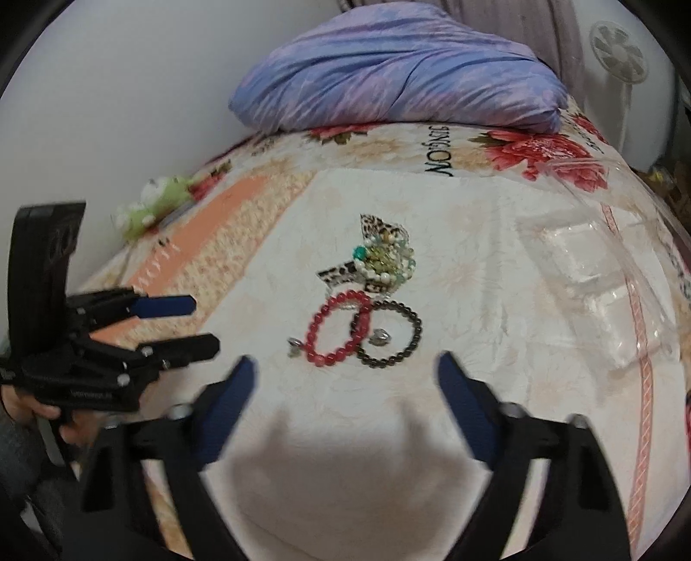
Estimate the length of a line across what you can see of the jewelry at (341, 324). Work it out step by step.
Physical span ≈ 8.0 cm
Endpoints: (307, 359), (369, 296)
Span in the image = sqrt((369 - 307)^2 + (359 - 296)^2) = 88 px
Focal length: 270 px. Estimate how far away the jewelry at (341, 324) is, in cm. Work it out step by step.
Distance from the camera = focal length * physical span / span in the image = 270 * 8.0 / 88 = 24.5 cm
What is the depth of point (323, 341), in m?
0.232
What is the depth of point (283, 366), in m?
0.224
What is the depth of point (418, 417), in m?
0.167
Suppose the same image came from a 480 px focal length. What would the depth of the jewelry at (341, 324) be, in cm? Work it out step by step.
Distance from the camera = focal length * physical span / span in the image = 480 * 8.0 / 88 = 43.6 cm
